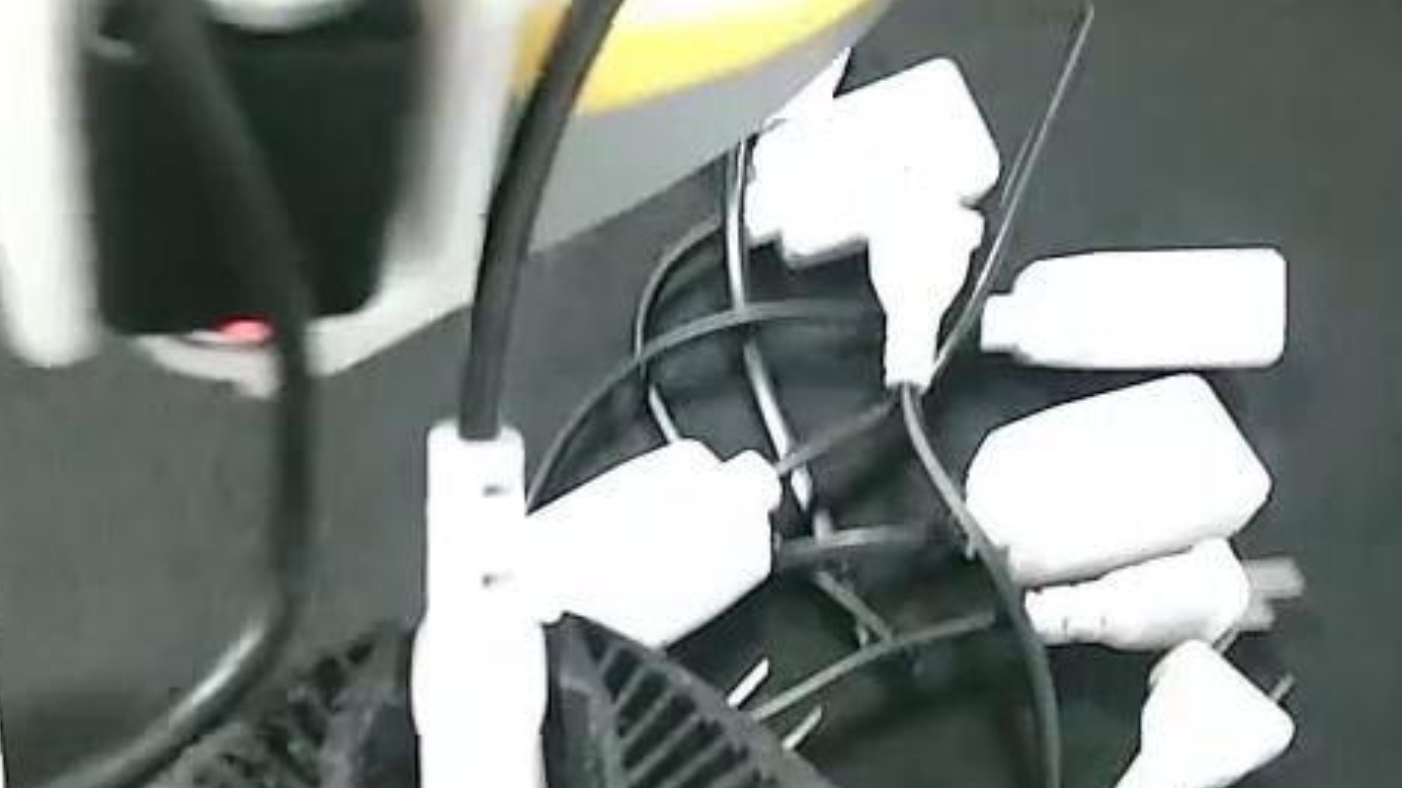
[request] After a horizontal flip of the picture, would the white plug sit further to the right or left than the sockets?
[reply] right
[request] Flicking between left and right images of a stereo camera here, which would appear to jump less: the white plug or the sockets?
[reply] the sockets
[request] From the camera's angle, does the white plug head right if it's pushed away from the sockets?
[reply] no
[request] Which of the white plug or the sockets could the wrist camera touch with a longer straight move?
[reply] the sockets
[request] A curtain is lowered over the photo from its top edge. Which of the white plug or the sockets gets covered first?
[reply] the sockets
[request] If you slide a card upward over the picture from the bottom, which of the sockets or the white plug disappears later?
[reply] the sockets
